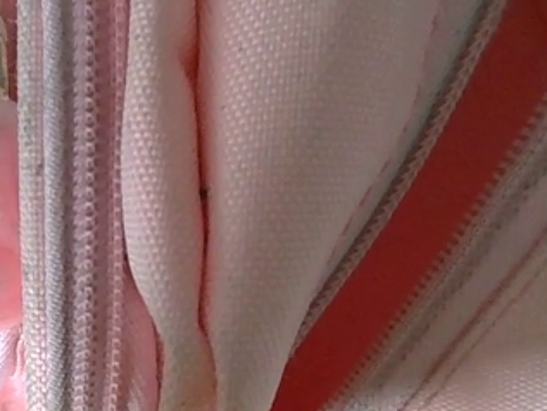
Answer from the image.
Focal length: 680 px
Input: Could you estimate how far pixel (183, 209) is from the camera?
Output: 81 millimeters.
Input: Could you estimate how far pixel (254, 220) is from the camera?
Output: 80 millimeters.
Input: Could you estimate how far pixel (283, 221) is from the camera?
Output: 80 millimeters.
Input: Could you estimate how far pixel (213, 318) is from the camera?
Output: 80 millimeters.
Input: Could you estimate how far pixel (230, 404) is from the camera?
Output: 79 millimeters.
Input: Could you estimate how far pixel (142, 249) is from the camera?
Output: 81 millimeters.
